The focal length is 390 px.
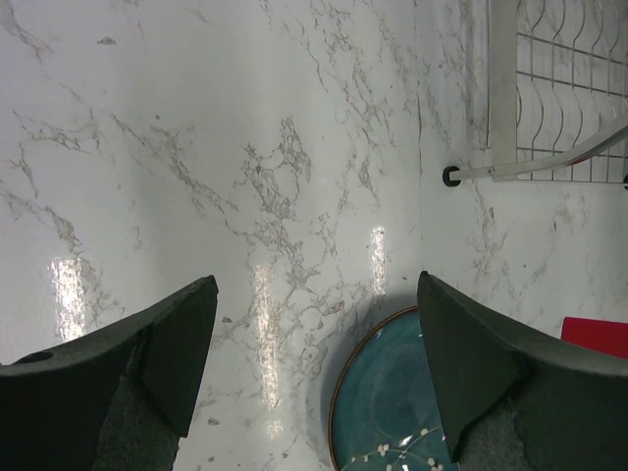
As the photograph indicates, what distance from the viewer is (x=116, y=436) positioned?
0.250 ft

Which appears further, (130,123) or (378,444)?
(378,444)

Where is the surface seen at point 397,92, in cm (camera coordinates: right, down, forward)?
(8.2, -15.1, 40.3)

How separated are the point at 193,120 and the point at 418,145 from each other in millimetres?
234

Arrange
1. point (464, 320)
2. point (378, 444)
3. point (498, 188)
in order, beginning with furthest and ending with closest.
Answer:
1. point (498, 188)
2. point (378, 444)
3. point (464, 320)

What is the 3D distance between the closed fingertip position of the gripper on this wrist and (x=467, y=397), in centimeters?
6.9

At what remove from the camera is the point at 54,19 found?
0.884 feet

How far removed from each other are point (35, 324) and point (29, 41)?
7.82 inches

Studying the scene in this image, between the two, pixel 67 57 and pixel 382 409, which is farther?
pixel 382 409

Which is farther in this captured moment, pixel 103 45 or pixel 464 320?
pixel 103 45

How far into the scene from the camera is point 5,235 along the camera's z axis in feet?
0.865

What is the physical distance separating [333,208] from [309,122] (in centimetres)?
8.4

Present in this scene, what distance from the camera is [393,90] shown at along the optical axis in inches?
15.75

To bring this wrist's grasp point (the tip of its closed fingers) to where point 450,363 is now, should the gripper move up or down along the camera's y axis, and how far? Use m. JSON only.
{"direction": "down", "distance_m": 0.018}

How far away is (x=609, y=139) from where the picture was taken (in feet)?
0.937

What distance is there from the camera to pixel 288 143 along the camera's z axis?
0.352 meters

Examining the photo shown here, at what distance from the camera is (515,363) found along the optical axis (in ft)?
0.241

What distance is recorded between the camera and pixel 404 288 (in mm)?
420

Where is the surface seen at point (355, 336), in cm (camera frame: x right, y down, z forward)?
(3.7, 10.2, 39.5)

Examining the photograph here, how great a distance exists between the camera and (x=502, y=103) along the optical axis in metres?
0.386

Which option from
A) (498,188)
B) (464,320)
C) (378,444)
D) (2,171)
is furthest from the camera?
(498,188)

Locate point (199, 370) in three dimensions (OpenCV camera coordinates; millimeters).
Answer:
(-40, 45, 129)

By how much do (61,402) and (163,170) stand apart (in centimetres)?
27.2

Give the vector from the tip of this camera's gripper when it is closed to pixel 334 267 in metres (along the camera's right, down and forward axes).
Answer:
(0.016, 0.011, 0.231)

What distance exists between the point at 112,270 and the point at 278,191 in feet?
0.492

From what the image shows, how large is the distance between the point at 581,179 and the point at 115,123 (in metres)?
0.595

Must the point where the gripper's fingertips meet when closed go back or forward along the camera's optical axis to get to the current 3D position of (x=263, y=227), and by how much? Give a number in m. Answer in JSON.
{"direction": "forward", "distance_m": 0.197}
